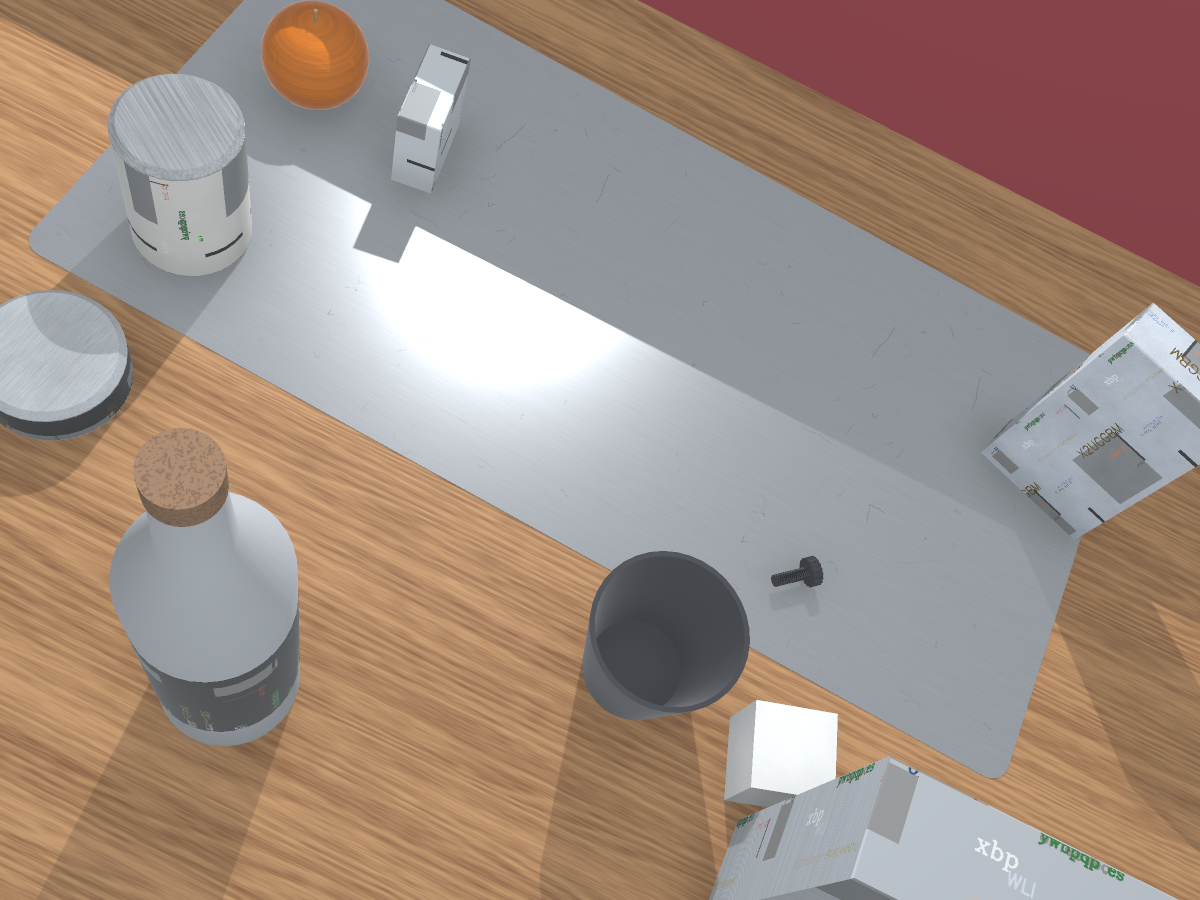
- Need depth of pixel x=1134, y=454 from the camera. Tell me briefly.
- The depth is 75.3 cm.
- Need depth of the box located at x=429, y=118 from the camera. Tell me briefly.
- The depth is 78.3 cm.
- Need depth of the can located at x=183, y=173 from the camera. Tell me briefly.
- The depth is 68.3 cm.
